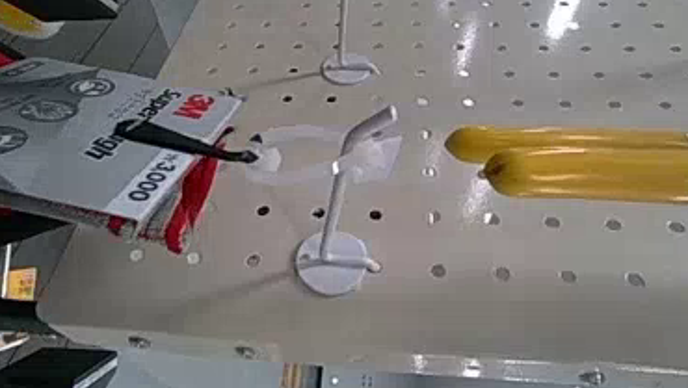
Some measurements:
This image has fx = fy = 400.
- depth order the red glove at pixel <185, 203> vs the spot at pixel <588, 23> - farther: the spot at pixel <588, 23>
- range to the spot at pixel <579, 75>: 0.267 m
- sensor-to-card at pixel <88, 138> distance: 0.116 m
